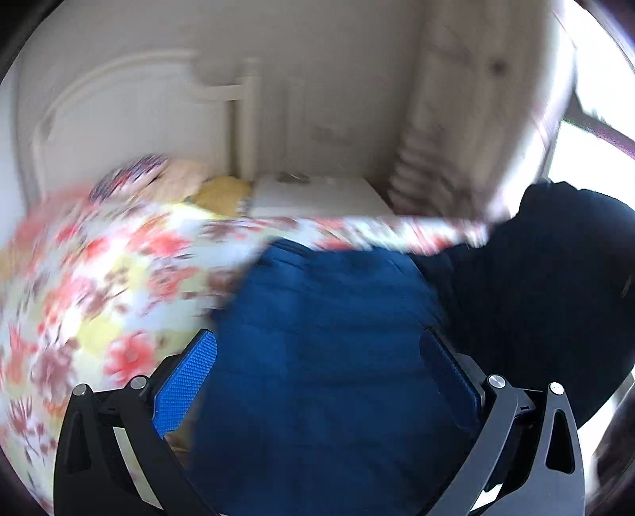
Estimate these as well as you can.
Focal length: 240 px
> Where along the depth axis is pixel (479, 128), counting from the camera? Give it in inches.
20.6 in
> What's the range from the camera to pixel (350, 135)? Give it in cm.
97.3 cm
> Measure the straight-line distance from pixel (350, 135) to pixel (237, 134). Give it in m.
0.486 m
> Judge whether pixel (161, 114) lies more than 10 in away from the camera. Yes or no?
Yes
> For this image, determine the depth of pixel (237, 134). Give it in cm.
86.9 cm
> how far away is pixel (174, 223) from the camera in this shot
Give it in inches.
14.4 in
